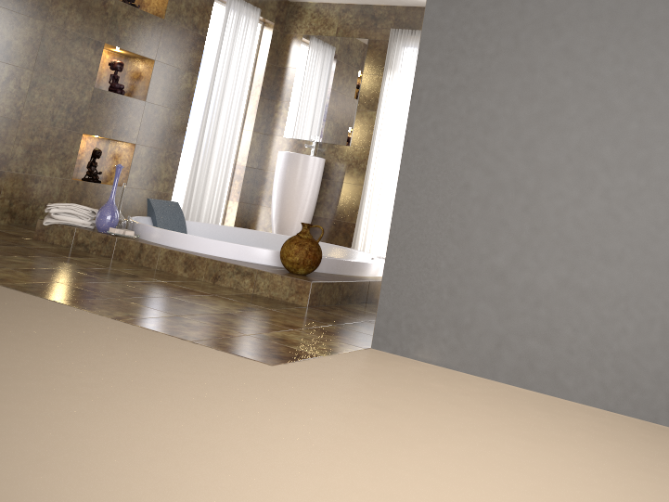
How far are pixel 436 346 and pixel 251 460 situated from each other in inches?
60.5

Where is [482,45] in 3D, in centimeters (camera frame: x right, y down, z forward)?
(61, -82, 319)

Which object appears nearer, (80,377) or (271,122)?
(80,377)

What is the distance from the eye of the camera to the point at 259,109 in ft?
26.6

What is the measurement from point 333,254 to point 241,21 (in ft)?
8.77

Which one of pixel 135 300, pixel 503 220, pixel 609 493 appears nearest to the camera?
pixel 609 493

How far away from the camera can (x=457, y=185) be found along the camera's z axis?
10.6ft

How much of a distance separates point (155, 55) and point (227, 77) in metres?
0.97

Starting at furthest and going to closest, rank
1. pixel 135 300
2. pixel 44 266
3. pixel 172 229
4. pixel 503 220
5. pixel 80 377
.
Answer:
pixel 172 229
pixel 44 266
pixel 135 300
pixel 503 220
pixel 80 377

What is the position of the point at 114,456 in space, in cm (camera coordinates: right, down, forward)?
(-42, 38, 173)

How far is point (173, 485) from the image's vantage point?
5.36 ft

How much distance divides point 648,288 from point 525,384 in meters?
0.57

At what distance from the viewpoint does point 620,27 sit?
9.60 feet

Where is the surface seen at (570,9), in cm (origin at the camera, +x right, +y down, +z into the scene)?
(93, -93, 302)

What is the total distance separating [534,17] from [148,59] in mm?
4395

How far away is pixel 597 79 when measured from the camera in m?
2.97

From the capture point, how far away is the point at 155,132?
6.89 metres

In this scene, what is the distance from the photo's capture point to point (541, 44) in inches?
121

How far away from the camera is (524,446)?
7.59ft

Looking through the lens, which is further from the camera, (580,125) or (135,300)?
(135,300)

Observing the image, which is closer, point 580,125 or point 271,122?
point 580,125

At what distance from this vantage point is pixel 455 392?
285 centimetres

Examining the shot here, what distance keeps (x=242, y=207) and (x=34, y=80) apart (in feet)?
9.50
